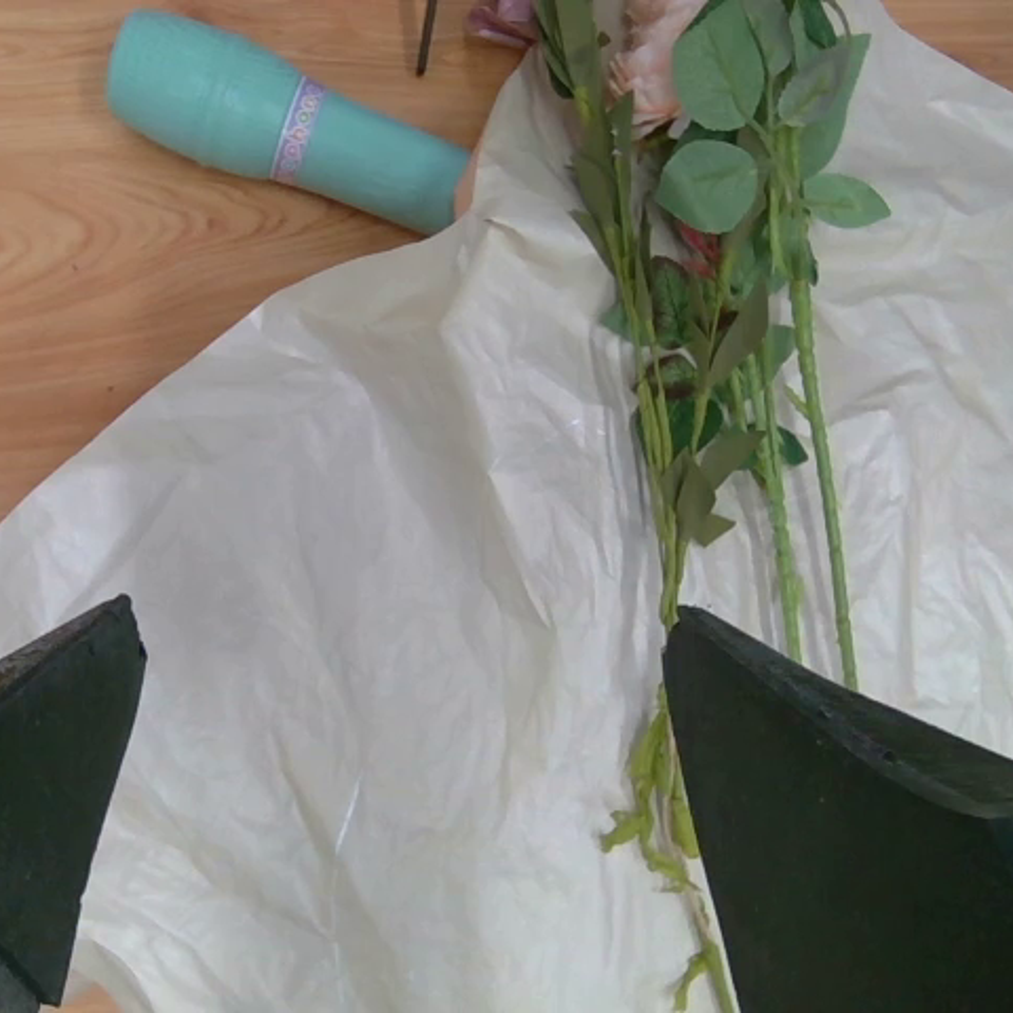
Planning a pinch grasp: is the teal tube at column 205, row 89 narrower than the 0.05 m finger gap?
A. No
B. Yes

B. Yes

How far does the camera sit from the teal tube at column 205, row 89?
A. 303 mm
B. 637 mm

A. 303 mm

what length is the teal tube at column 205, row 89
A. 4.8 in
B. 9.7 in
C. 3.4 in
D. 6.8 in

A. 4.8 in

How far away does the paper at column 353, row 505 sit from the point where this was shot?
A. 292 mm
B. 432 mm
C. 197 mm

A. 292 mm

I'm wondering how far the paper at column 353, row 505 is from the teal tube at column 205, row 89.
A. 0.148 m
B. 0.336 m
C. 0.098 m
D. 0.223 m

A. 0.148 m

